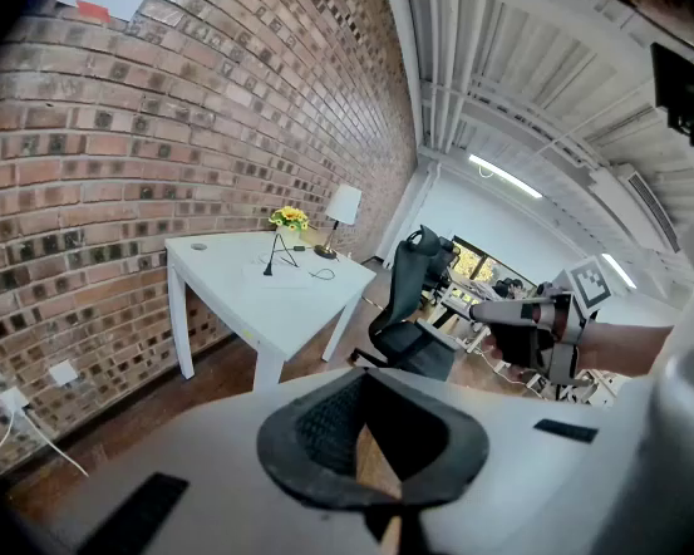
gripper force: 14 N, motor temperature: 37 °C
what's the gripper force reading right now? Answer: 14 N
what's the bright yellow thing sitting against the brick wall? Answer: a bunch of flowers
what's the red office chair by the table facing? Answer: the chair isn't red, it's black
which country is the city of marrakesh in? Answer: morocco
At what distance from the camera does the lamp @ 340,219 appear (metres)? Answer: 0.89m
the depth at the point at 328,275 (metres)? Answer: 0.79m
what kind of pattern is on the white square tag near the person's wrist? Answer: a black and white blocky marker pattern
